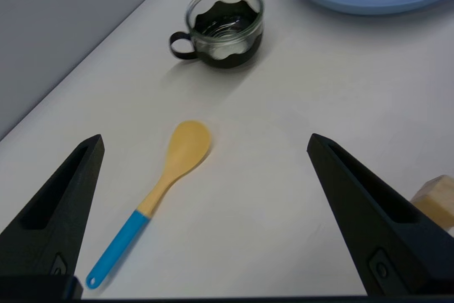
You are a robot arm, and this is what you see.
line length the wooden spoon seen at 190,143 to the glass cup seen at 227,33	0.138 m.
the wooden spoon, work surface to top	0.019 m.
